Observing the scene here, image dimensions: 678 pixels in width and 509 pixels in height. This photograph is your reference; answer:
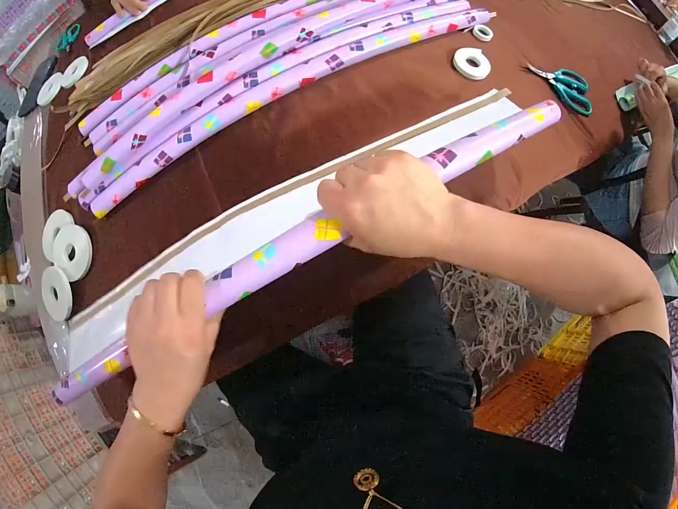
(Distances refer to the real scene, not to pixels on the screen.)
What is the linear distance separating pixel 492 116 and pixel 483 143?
4.57 inches

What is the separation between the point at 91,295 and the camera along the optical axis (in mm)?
358

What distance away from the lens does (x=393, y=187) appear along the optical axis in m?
0.230

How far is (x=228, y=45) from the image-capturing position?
1.225 ft

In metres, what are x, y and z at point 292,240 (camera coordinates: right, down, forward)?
(-0.037, -0.011, 0.256)

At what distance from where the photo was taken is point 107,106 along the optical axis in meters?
0.362

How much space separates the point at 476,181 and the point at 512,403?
92.5cm

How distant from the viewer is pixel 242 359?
37.3 cm

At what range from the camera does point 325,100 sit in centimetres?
38.8

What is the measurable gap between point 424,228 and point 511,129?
0.162 metres

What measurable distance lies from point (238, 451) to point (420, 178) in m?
1.197

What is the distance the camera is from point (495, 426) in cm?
84.7

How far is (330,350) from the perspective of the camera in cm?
59.6

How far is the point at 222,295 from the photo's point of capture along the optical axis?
0.251 m

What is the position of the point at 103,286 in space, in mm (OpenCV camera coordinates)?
(-334, 47, 360)

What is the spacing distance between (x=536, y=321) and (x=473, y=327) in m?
0.303

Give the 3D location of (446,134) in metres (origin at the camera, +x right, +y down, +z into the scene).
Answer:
(0.126, -0.142, 0.344)

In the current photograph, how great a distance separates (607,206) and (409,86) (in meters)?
0.631
